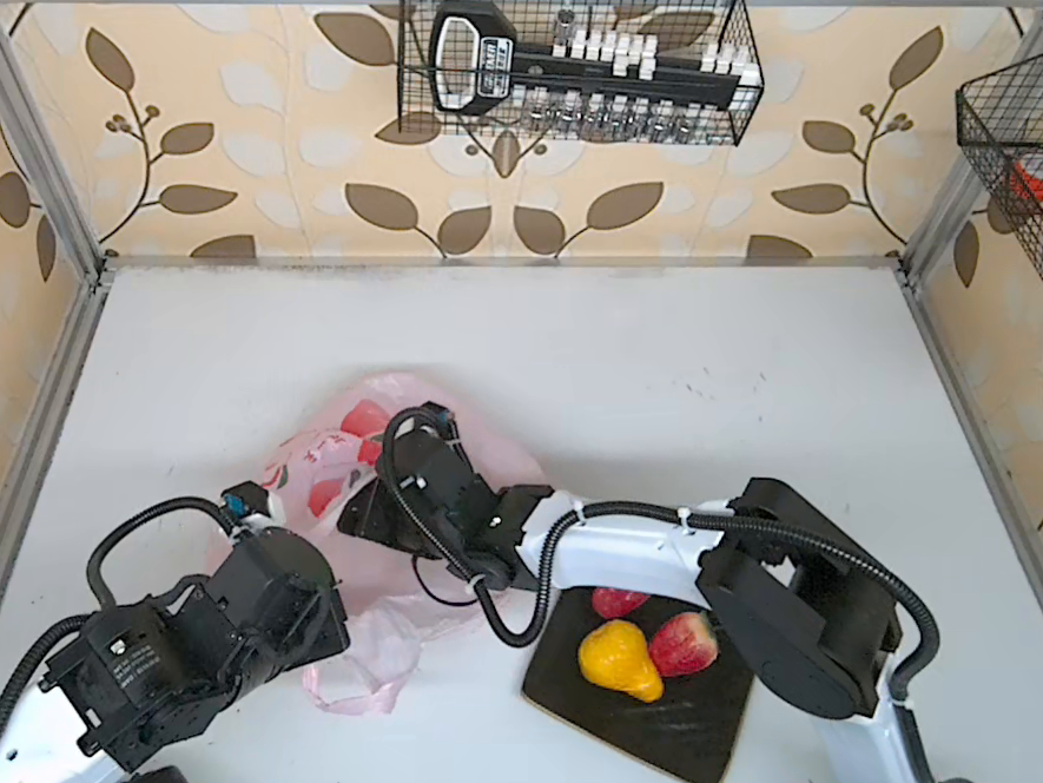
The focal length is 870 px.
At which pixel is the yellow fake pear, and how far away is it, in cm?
(613, 655), 81.4 cm
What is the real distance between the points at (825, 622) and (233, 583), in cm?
36.3
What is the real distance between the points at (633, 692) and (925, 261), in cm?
78.6
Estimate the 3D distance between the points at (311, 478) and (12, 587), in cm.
38.0
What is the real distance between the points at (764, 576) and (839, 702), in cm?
8.2
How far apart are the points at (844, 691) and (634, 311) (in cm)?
75.1
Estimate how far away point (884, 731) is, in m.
0.566
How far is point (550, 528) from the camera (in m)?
0.643
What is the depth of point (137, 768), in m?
0.511
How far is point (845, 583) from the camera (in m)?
0.541
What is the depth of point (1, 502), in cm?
105.1
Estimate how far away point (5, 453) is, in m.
1.087
